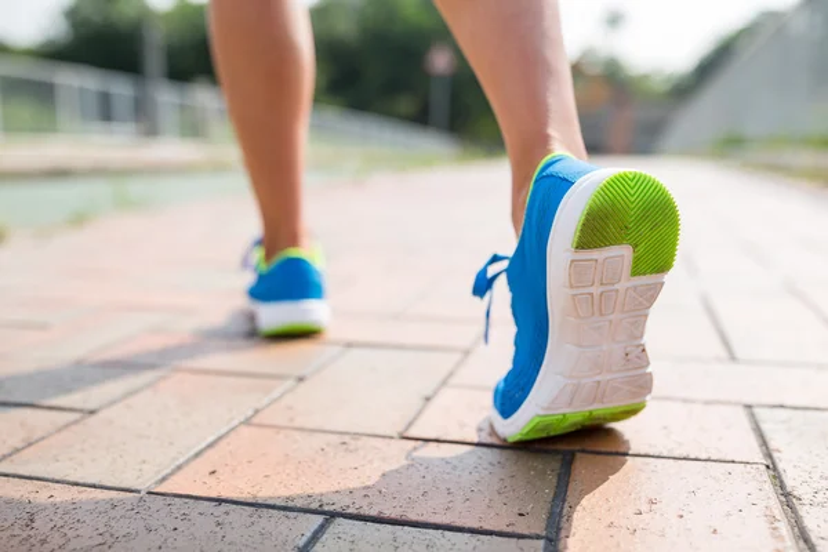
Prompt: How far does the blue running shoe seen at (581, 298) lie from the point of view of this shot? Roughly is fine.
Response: The distance between the lens and the blue running shoe seen at (581, 298) is 84 centimeters.

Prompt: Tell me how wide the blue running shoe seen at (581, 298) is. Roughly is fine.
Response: The real-world width of the blue running shoe seen at (581, 298) is close to 11 centimeters.

